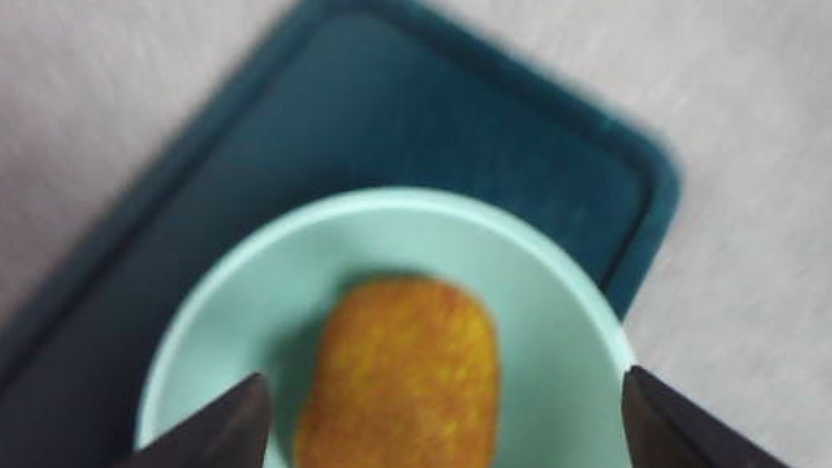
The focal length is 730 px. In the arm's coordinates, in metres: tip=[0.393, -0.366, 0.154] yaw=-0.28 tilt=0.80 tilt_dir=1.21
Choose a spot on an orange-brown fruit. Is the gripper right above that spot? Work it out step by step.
Orange-brown fruit: at (400, 407)
Going straight down, the gripper lands at: (431, 448)
Error right in the picture ≈ -0.008 m
Error up in the picture ≈ 0.010 m
Picture right, in the arm's axes = (cos(yaw), sin(yaw)) = (cos(-0.28), sin(-0.28)) = (0.961, -0.276)
Picture up, in the arm's axes = (-sin(yaw), cos(yaw)) = (0.276, 0.961)
Move = error right × picture right + error up × picture up = -0.008 × (0.961, -0.276) + 0.010 × (0.276, 0.961) = (-0.005, 0.012) m
New position = tip + move = (0.393, -0.366) + (-0.005, 0.012) = (0.388, -0.354) m
Length of the move = √((-0.005)² + 0.012²) = 0.013 m
Lined up (within 0.02 m)? 0.013 < 0.02, so yes
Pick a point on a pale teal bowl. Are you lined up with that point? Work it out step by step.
Pale teal bowl: at (567, 360)
Going straight down, the gripper lands at: (431, 448)
Error right in the picture ≈ 0.039 m
Error up in the picture ≈ 0.026 m
Picture right, in the arm's axes = (cos(yaw), sin(yaw)) = (cos(-0.28), sin(-0.28)) = (0.961, -0.276)
Picture up, in the arm's axes = (-sin(yaw), cos(yaw)) = (0.276, 0.961)
Move = error right × picture right + error up × picture up = 0.039 × (0.961, -0.276) + 0.026 × (0.276, 0.961) = (0.045, 0.014) m
New position = tip + move = (0.393, -0.366) + (0.045, 0.014) = (0.438, -0.352) m
Length of the move = √(0.045² + 0.014²) = 0.047 m
Lined up (within 0.02 m)? 0.047 ≥ 0.02, so no
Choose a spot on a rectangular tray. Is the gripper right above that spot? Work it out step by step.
Rectangular tray: at (373, 99)
Going straight down, the gripper lands at: (431, 448)
Error right in the picture ≈ -0.020 m
Error up in the picture ≈ 0.133 m
Picture right, in the arm's axes = (cos(yaw), sin(yaw)) = (cos(-0.28), sin(-0.28)) = (0.961, -0.276)
Picture up, in the arm's axes = (-sin(yaw), cos(yaw)) = (0.276, 0.961)
Move = error right × picture right + error up × picture up = -0.020 × (0.961, -0.276) + 0.133 × (0.276, 0.961) = (0.017, 0.133) m
New position = tip + move = (0.393, -0.366) + (0.017, 0.133) = (0.410, -0.233) m
Length of the move = √(0.017² + 0.133²) = 0.134 m
Lined up (within 0.02 m)? 0.134 ≥ 0.02, so no
